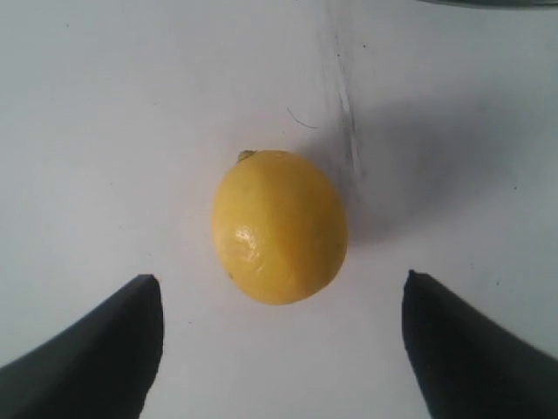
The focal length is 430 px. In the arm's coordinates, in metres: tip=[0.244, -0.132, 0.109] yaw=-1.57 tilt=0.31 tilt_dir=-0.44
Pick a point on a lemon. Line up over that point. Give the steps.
Lemon: pixel (277, 218)
Where the gripper would land: (266, 265)
Error right in the image ≈ 0.004 m
Error up in the image ≈ 0.018 m
Image right, in the arm's axes = (cos(yaw), sin(yaw)) = (cos(-1.57), sin(-1.57)) = (0.001, -1.000)
Image up, in the arm's axes = (-sin(yaw), cos(yaw)) = (1.000, 0.001)
Move = error right × image right + error up × image up = 0.004 × (0.001, -1.000) + 0.018 × (1.000, 0.001) = (0.018, -0.004) m
Goal = tip + move = (0.244, -0.132) + (0.018, -0.004) = (0.262, -0.136) m
Length of the move = √(0.018² + (-0.004)²) = 0.018 m
Lined up to begin with (within 0.02 m)? 0.018 < 0.02, so yes
